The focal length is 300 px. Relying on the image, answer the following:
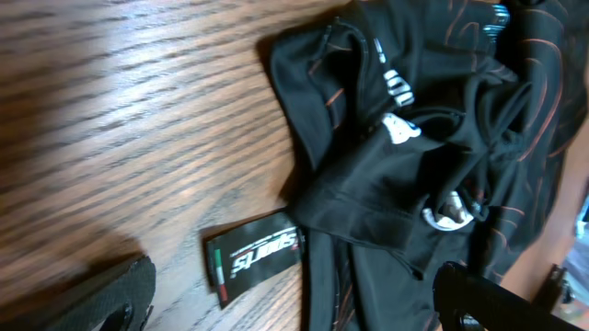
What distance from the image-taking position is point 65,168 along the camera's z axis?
3.11 inches

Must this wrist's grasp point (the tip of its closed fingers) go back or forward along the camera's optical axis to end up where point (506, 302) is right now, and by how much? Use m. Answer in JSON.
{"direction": "back", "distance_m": 0.030}

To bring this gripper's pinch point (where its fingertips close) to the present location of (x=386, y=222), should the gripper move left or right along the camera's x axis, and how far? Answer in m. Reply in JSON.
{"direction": "right", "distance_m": 0.047}

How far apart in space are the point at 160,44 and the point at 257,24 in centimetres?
3.3

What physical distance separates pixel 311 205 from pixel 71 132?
85mm

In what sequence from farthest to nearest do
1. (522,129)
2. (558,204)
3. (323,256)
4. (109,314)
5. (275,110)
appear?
(558,204), (522,129), (323,256), (275,110), (109,314)

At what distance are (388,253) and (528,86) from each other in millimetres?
114

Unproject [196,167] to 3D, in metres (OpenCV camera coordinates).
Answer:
(-0.033, 0.000, 0.101)

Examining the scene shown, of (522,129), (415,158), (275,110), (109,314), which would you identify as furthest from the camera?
(522,129)

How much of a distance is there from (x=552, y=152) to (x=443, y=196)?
0.157m

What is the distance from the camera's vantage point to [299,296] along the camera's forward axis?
14.7cm

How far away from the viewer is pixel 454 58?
0.158m

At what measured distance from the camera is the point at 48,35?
0.071 meters

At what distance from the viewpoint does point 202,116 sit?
0.098 metres

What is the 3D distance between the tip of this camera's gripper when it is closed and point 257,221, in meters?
0.030

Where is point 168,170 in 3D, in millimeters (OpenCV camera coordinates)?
(-40, 1, 95)

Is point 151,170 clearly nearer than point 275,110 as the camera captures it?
Yes

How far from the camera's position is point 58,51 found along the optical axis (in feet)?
0.238

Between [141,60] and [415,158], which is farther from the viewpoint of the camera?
[415,158]

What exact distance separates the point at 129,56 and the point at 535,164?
26.2 centimetres

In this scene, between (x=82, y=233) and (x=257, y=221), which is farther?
(x=257, y=221)

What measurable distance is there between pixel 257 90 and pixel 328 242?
79 millimetres

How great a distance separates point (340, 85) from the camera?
121mm

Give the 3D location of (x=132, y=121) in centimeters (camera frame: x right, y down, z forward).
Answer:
(-4.7, -1.3, 8.6)

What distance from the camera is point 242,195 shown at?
114 mm

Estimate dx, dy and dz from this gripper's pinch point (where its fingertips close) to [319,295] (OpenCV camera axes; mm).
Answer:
(13, 31, 54)

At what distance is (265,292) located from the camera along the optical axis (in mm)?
132
